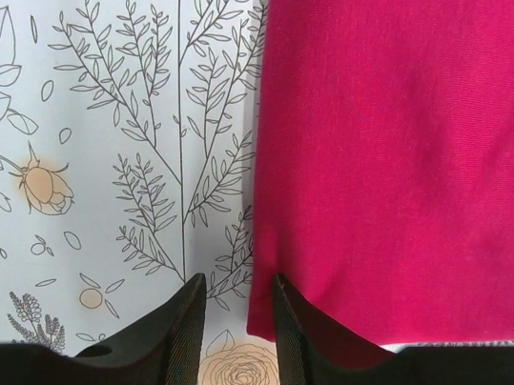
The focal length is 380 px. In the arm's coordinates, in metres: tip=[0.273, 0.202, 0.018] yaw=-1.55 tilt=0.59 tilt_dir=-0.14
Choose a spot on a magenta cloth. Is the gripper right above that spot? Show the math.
Magenta cloth: pixel (400, 185)
Spot straight below the gripper: (236, 274)
Gap right in the image ≈ 0.063 m
Gap up in the image ≈ 0.038 m
Image right, in the arm's axes = (cos(yaw), sin(yaw)) = (cos(-1.55), sin(-1.55)) = (0.021, -1.000)
Image up, in the arm's axes = (-sin(yaw), cos(yaw)) = (1.000, 0.021)
Move = gap right × image right + gap up × image up = 0.063 × (0.021, -1.000) + 0.038 × (1.000, 0.021) = (0.039, -0.062) m
Target = tip + move = (0.273, 0.202) + (0.039, -0.062) = (0.312, 0.140) m
Distance to move = √(0.039² + (-0.062)²) = 0.073 m
Lined up (within 0.02 m)? 0.073 ≥ 0.02, so no
